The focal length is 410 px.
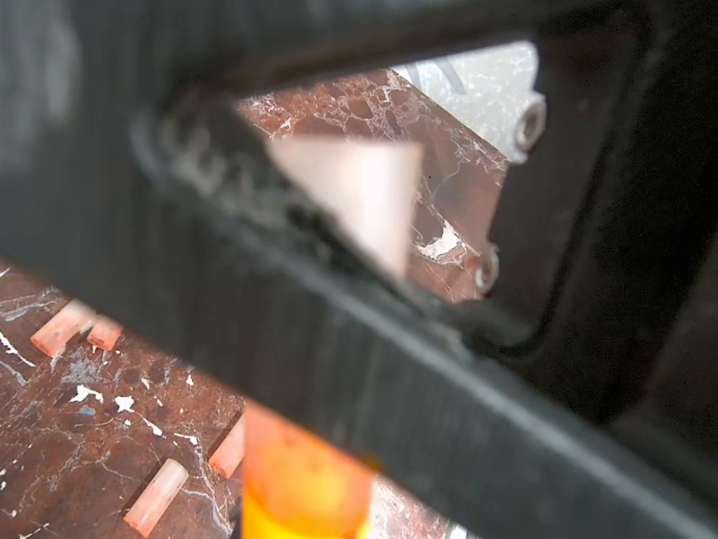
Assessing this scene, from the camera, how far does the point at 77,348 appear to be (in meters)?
0.230

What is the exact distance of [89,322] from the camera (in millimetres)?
241

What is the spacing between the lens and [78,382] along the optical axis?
22.0 cm

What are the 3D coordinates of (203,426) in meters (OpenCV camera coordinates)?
(-0.098, 0.092, 0.243)

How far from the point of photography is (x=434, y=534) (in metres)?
0.280

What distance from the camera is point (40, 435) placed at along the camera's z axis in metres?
0.199

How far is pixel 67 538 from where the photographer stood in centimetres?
18.3

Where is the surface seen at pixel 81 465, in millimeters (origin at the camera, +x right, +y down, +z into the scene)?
(-152, 101, 201)

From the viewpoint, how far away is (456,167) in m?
0.530

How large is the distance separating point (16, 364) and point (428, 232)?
0.362m

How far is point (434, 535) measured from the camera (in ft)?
0.917

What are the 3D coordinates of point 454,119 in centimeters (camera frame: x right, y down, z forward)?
(12.0, -18.2, 58.9)

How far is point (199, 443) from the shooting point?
0.777 ft
